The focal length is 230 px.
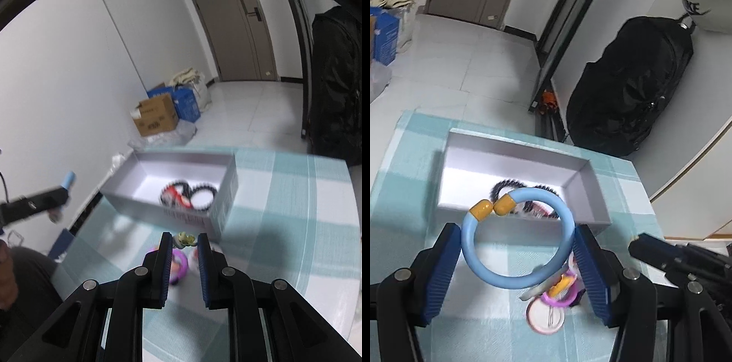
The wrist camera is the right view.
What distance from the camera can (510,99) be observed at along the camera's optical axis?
1.214m

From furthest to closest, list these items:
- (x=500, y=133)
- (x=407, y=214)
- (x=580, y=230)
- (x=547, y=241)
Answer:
1. (x=500, y=133)
2. (x=547, y=241)
3. (x=407, y=214)
4. (x=580, y=230)

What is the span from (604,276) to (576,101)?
67.3 cm

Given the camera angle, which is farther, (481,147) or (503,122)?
(503,122)

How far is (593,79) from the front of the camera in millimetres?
620

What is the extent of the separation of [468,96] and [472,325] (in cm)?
110.5

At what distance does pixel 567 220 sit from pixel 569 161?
0.606 feet

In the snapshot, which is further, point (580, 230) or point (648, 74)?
point (648, 74)

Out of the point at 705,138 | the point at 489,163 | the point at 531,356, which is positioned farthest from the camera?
the point at 705,138

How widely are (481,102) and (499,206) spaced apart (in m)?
1.094

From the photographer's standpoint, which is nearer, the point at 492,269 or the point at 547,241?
the point at 492,269

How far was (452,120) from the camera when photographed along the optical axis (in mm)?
316

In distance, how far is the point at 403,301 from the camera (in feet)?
0.182

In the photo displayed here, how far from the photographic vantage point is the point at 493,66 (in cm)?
137.9

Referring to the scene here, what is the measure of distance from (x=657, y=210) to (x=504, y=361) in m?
0.612

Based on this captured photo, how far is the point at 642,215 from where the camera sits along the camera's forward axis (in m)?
0.386

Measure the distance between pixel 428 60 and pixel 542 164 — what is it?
1.309 meters

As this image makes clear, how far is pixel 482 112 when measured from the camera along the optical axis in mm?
1039

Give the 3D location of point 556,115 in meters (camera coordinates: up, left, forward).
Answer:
(0.340, -0.033, 1.181)

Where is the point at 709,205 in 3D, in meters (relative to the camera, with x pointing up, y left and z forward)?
(-0.094, -0.594, 0.706)

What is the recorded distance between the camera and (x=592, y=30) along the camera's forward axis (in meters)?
1.004

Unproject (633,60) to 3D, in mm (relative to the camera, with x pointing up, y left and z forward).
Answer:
(287, -214, 484)

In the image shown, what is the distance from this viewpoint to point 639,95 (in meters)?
0.499
